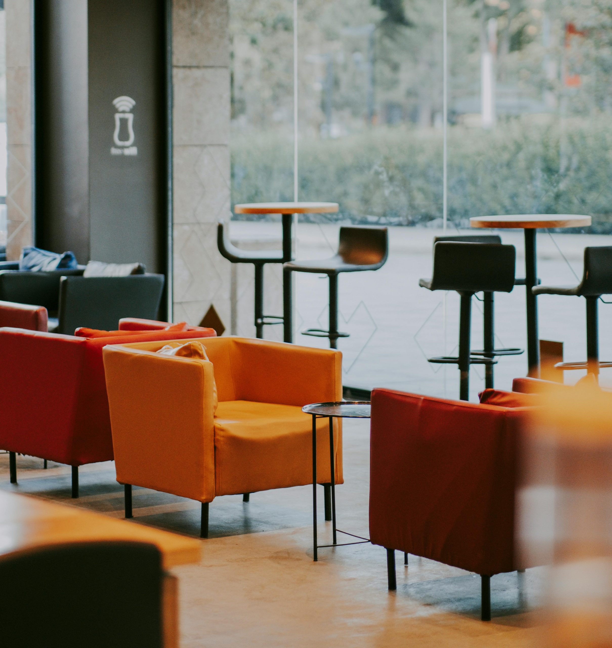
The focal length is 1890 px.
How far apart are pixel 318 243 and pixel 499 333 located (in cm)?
262

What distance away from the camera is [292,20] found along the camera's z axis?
1438 cm

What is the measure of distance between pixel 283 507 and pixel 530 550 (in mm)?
2730

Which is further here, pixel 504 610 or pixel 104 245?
pixel 104 245

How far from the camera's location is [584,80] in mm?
10920

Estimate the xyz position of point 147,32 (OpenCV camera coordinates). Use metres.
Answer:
(-1.25, -2.31, 14.92)

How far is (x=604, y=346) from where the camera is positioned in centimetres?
1085

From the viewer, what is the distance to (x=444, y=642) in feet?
19.2

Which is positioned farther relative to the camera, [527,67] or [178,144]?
[178,144]

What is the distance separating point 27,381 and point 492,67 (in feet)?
13.3

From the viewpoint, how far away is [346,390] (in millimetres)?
13858

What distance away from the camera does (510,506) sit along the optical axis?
6.01m

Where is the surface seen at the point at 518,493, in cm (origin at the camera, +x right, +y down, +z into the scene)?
(68, 54, 601)

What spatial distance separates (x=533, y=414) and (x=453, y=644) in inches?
30.0

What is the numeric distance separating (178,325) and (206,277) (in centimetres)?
568

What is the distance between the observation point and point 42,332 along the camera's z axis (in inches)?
372

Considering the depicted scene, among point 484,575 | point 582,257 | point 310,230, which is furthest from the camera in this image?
point 310,230

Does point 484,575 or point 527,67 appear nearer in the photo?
point 484,575

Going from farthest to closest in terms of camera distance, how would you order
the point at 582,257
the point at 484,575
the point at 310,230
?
the point at 310,230, the point at 582,257, the point at 484,575

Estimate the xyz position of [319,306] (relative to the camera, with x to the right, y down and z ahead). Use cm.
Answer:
(10, -13, 1437)

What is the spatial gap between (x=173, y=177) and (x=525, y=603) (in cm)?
909

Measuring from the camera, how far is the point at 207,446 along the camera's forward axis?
775cm

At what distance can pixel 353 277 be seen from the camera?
1366 centimetres
